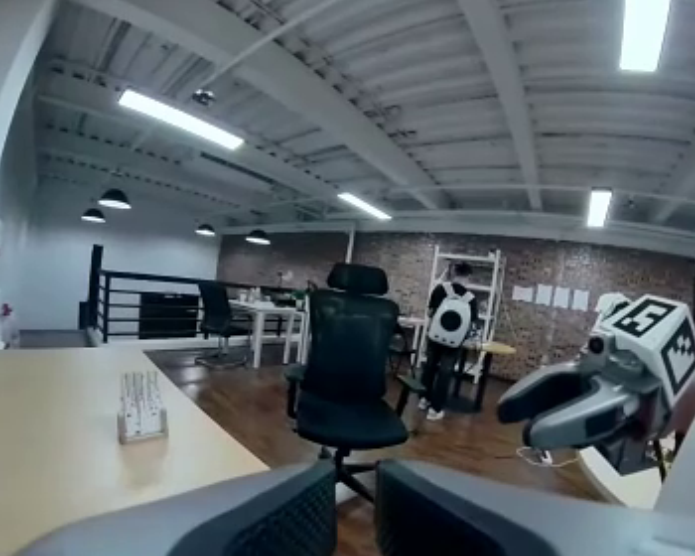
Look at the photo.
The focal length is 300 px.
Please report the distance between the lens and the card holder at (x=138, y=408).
0.49 meters.
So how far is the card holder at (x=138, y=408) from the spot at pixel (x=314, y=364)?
1.07 meters.
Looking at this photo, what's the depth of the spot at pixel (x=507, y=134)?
2.65 meters.
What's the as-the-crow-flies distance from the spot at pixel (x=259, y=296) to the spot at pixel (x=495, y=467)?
3.05 meters.
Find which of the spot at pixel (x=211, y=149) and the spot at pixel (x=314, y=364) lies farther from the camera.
The spot at pixel (x=211, y=149).
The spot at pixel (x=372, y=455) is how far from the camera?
1.74 meters.
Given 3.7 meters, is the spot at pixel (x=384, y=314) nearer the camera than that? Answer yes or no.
Yes.
